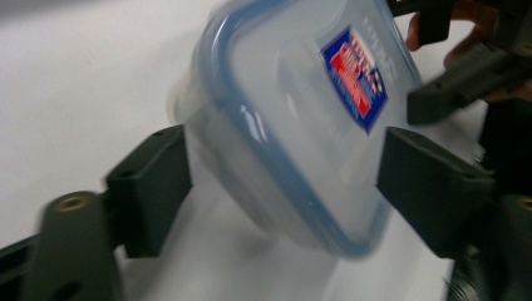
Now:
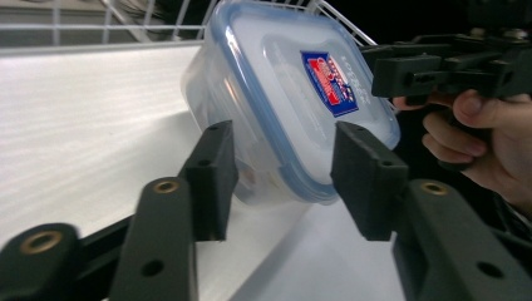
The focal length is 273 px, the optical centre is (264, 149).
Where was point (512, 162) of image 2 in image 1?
out of view
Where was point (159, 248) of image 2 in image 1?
on the gripper
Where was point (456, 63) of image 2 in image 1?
moved
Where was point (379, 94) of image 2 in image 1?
moved
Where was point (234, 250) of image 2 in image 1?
out of view
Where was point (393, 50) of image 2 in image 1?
moved
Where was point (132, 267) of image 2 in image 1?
on the gripper
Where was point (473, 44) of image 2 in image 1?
moved
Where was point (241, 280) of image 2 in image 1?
out of view
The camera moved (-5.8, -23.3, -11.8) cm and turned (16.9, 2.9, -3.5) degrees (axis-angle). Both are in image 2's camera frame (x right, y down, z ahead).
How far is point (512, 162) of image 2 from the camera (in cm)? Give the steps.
Match in image 1: out of view, so can't triangulate
Estimated depth: about 20.1 cm
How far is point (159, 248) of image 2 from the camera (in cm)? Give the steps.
Match in image 1: it moves with the camera, so can't triangulate
Estimated depth: about 5.5 cm
